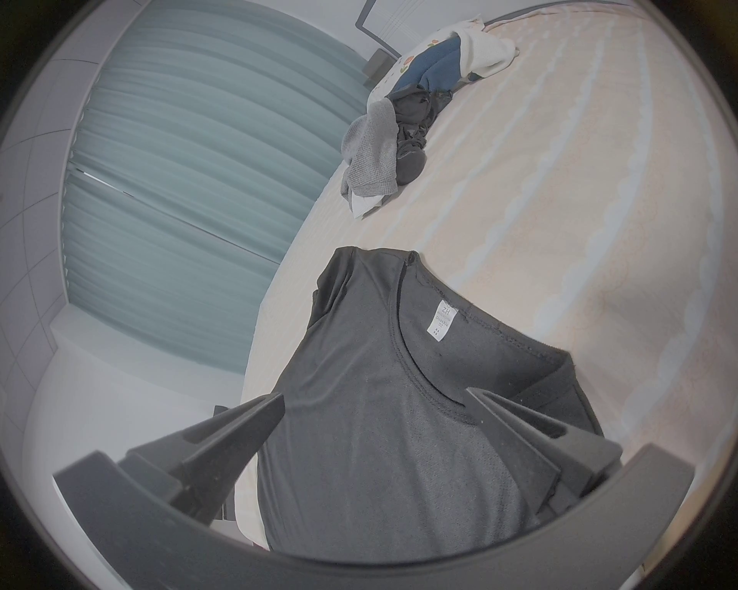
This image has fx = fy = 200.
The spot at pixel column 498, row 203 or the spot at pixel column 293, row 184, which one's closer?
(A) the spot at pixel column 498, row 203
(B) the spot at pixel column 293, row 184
(A)
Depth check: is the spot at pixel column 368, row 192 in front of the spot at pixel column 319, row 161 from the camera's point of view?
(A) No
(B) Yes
(B)
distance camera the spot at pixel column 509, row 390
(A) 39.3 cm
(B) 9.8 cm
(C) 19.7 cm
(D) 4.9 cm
(B)
